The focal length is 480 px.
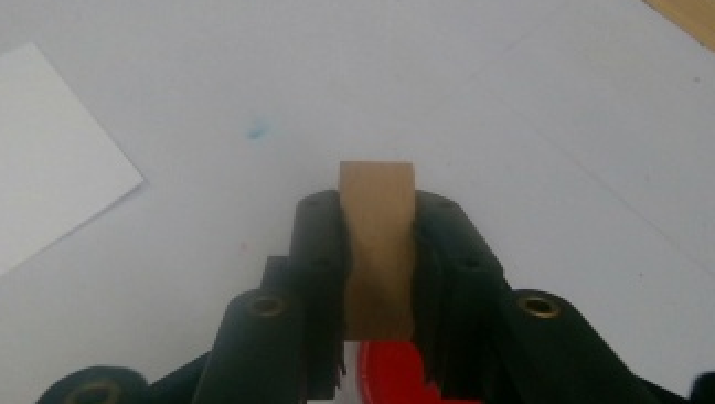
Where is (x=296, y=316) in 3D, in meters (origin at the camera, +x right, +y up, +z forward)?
(-0.009, -0.017, 0.071)

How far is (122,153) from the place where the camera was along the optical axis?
21.1 centimetres

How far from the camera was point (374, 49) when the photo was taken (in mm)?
269

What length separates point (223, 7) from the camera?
0.26 m

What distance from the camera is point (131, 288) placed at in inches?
7.32

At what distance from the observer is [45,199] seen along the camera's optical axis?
196mm

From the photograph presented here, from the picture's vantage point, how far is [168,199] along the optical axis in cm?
20.6

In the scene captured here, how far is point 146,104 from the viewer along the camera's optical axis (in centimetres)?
22.6

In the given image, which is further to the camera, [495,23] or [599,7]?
[599,7]

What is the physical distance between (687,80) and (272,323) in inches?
13.00

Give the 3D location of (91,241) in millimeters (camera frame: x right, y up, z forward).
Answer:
(-110, -16, 191)

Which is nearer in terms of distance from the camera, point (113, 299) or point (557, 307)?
point (557, 307)

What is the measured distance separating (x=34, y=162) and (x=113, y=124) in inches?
1.46

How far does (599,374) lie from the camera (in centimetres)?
6.1

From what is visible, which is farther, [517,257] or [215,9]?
[215,9]

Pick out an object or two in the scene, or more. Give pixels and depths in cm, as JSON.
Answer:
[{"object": "small wooden stamp block", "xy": [376, 248], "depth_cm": 10.6}]

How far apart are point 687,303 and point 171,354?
0.23 metres

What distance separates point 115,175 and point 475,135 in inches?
6.92
